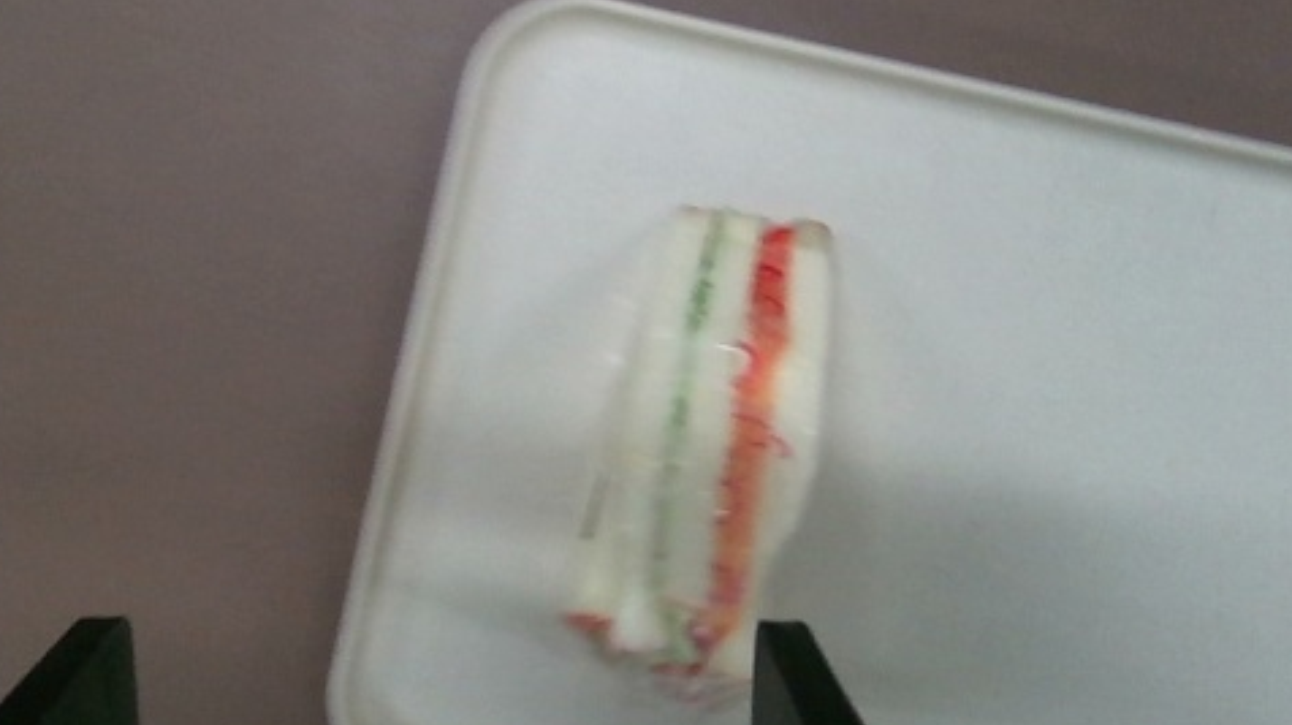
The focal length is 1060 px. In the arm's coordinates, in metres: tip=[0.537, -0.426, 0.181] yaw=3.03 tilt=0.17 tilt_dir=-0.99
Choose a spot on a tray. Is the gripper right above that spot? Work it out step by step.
Tray: pixel (1087, 560)
Where the gripper would land: (550, 438)
Gap right in the picture: about 0.167 m
Gap up in the picture: about -0.038 m
Picture right, in the arm's axes = (cos(yaw), sin(yaw)) = (cos(3.03), sin(3.03)) = (-0.994, 0.111)
Picture up, in the arm's axes = (-sin(yaw), cos(yaw)) = (-0.111, -0.994)
Move = gap right * picture right + gap up * picture up = 0.167 * (-0.994, 0.111) + (-0.038) * (-0.111, -0.994) = (-0.162, 0.056) m
Target = tip + move = (0.537, -0.426) + (-0.162, 0.056) = (0.375, -0.370) m
Length of the move = sqrt((-0.162)^2 + 0.056^2) = 0.171 m
Lined up (within 0.02 m)? 0.171 >= 0.02, so no
